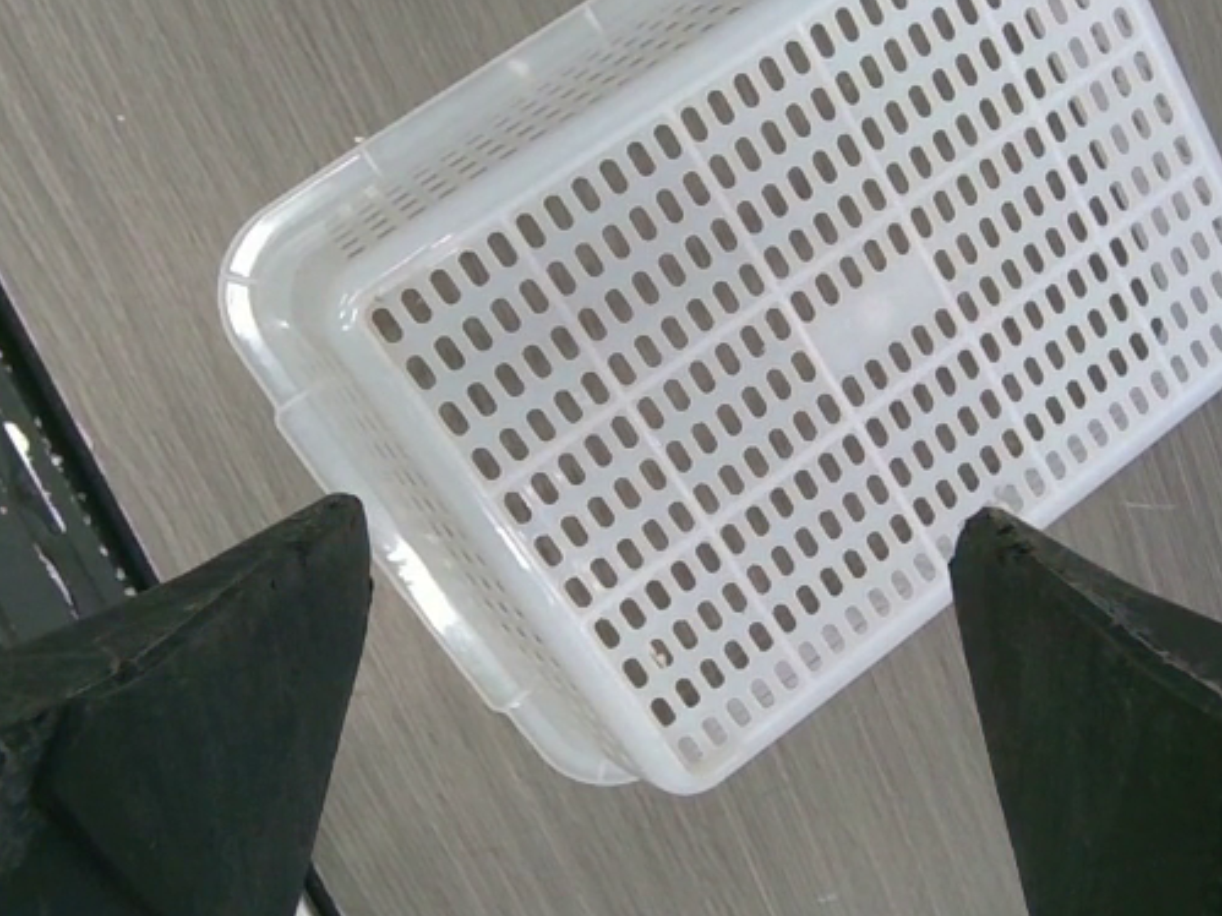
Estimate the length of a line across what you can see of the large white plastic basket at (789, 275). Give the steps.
Physical size ~ 32.3 cm
Opposite edges: (389, 562), (1170, 51)
Apparent size = sqrt((1170 - 389)**2 + (562 - 51)**2) = 933 px
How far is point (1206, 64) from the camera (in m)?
0.466
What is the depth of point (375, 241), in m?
0.303
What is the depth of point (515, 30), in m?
0.387
